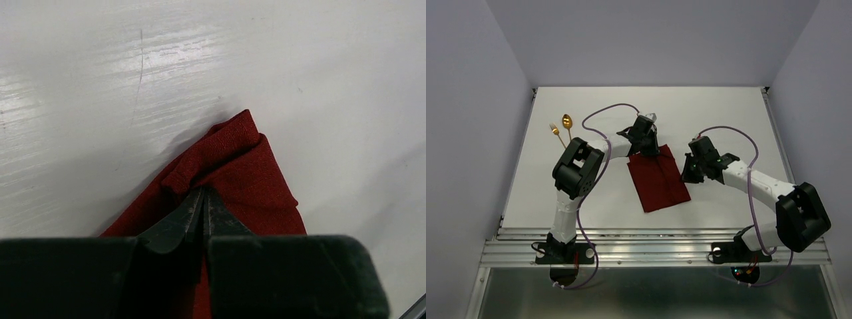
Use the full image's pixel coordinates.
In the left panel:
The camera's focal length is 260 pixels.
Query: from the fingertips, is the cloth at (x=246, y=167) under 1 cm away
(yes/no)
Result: No.
